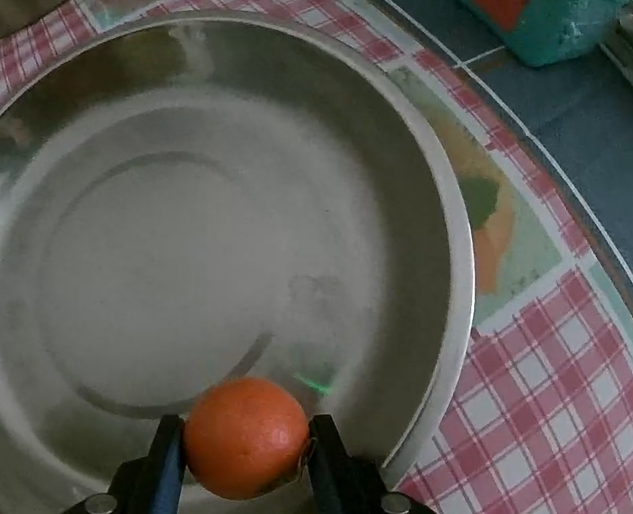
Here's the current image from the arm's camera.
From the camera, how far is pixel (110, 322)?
0.15 m
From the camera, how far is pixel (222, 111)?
0.17 m
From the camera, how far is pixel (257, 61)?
0.16 m
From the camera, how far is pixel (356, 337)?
0.14 m
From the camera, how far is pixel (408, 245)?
0.14 m
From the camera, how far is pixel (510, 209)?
0.16 m
